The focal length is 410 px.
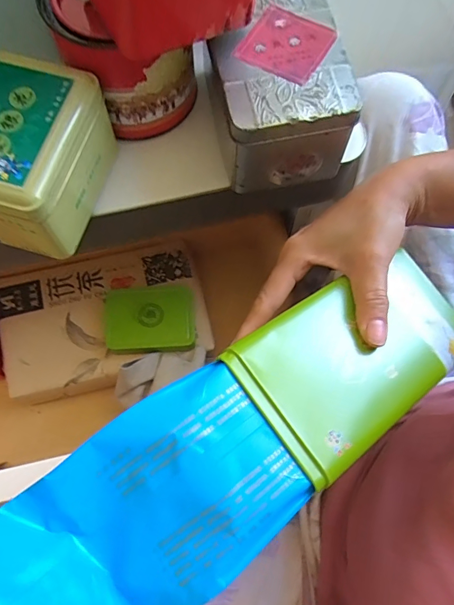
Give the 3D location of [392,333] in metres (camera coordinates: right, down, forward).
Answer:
(0.106, 0.023, 0.265)

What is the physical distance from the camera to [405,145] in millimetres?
380

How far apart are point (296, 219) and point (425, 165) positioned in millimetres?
180

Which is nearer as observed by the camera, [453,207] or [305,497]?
[305,497]

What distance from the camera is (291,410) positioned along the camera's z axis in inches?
8.66

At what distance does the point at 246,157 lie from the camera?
11.90 inches

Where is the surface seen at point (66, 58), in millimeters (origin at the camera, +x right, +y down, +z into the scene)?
(-109, -159, 309)

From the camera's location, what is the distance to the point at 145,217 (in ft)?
1.140

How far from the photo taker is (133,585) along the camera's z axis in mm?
184

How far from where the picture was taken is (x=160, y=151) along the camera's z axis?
0.369m

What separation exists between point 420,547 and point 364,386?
4.03 inches

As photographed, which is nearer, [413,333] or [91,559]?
[91,559]

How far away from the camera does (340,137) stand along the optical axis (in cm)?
30.2

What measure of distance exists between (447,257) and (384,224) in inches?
6.35

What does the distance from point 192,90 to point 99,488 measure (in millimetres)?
307

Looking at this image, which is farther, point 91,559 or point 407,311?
point 407,311

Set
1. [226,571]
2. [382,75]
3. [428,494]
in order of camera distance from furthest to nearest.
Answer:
[382,75] → [428,494] → [226,571]

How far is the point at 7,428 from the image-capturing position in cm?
46.8

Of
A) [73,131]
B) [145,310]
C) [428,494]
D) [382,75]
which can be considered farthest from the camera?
[145,310]

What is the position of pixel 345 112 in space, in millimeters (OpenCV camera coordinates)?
(74, -116, 288)

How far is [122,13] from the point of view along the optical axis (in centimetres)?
26.8

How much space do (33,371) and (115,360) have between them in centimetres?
9.1

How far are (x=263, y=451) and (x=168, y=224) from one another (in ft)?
0.720
